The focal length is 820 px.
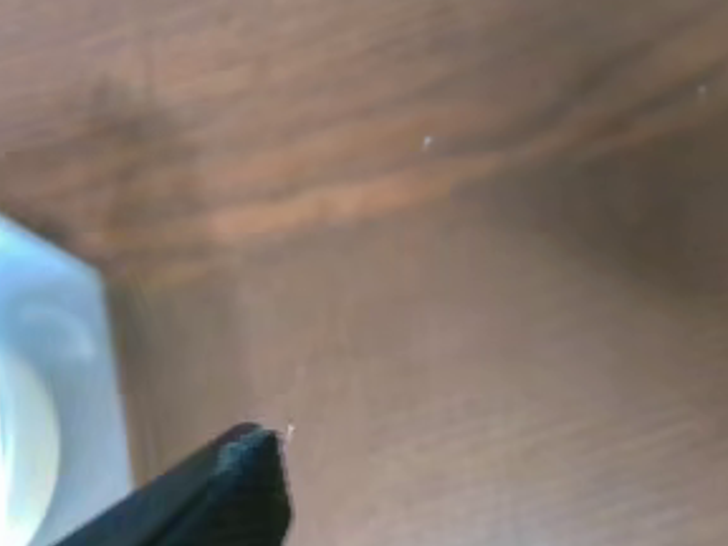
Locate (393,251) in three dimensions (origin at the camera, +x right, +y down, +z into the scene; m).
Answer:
(0.013, -0.009, 0.331)

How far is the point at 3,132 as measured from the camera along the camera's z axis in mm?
396

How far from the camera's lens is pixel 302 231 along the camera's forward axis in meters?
0.34

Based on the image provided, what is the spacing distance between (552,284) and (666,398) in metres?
0.06

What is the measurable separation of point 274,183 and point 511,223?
0.10m

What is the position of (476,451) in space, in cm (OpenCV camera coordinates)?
(4.2, 6.4, 30.2)

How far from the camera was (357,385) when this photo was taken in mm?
321

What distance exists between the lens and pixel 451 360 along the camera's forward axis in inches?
12.34

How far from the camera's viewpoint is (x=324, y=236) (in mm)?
341

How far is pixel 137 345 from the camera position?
1.150 feet

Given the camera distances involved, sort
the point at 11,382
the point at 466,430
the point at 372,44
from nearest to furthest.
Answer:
the point at 11,382, the point at 466,430, the point at 372,44

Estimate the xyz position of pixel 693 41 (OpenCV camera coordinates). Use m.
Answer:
(0.136, -0.096, 0.316)

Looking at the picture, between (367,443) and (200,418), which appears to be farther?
(200,418)

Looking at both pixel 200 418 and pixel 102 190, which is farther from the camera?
pixel 102 190

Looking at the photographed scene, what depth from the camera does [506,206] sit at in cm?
32.2

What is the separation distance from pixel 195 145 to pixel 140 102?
0.04 metres

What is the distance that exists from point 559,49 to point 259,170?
5.37 inches

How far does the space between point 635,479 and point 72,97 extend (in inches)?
11.45

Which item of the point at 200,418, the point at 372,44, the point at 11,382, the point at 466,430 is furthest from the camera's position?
the point at 372,44

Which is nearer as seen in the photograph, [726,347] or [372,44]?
[726,347]

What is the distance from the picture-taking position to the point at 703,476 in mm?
277

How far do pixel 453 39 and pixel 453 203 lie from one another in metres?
0.07

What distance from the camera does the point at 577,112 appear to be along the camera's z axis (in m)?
0.32
